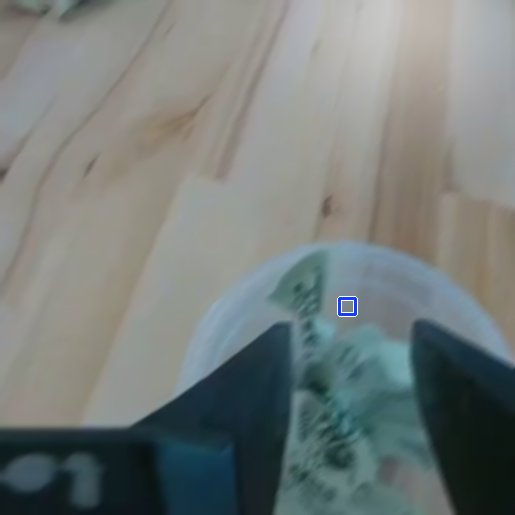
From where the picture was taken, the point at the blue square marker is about 17.6 cm away.
